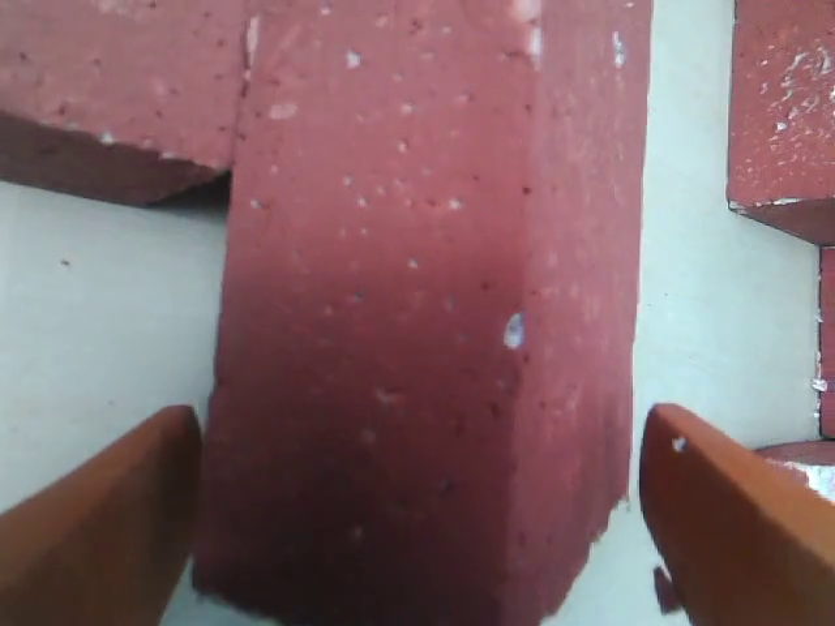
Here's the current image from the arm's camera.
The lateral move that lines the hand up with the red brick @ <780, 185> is 18.1 cm right.
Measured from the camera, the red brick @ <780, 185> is 32.4 cm away.
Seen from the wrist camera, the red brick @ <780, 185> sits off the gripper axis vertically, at 0.4 cm up.
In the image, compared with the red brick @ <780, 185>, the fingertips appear lower.
